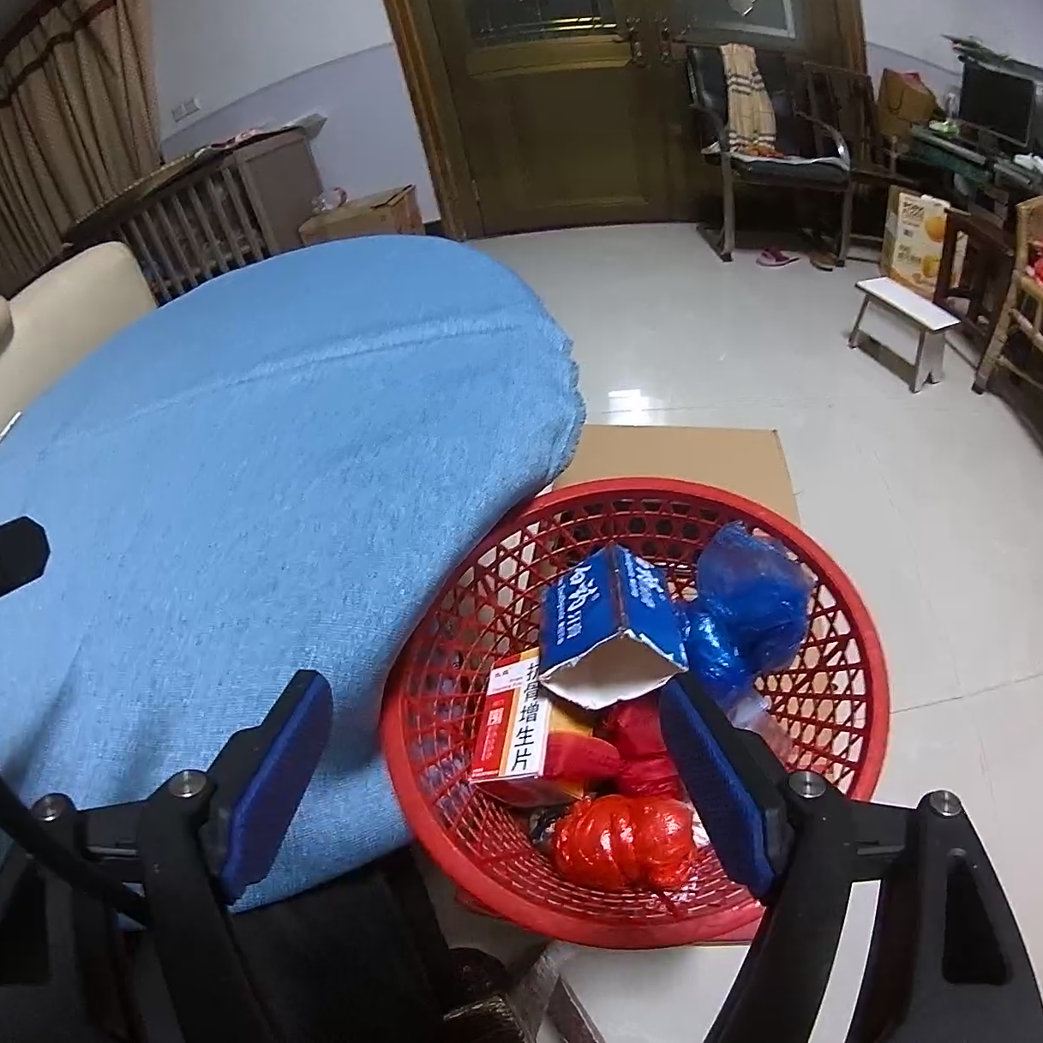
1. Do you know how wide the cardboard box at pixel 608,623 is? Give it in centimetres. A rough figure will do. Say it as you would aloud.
Seven centimetres
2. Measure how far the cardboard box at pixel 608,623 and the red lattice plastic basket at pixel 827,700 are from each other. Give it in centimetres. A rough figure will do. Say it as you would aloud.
Thirteen centimetres
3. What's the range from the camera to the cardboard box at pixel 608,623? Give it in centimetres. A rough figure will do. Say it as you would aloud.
Twenty-four centimetres
